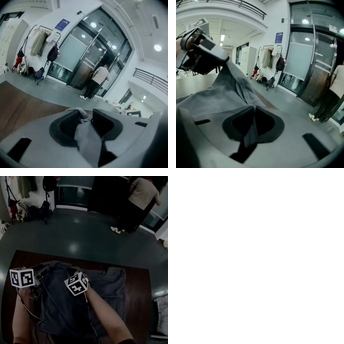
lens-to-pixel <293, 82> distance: 6 feet.
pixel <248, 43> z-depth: 11 feet.
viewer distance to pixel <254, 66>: 9 feet.
